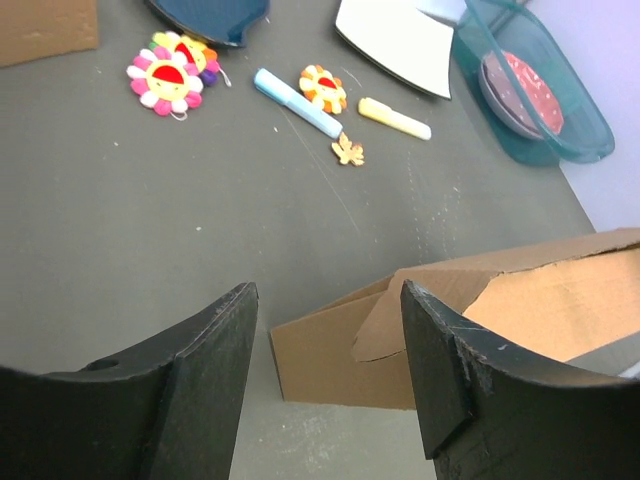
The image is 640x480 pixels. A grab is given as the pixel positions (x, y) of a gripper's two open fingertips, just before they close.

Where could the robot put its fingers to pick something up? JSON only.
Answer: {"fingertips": [[291, 82], [348, 116]]}

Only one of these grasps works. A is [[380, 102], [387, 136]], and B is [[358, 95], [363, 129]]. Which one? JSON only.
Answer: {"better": "A", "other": "off_balance"}

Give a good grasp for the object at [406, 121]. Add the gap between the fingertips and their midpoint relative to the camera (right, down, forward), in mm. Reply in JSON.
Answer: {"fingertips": [[391, 137], [393, 107]], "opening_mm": 62, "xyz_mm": [94, -165, 544]}

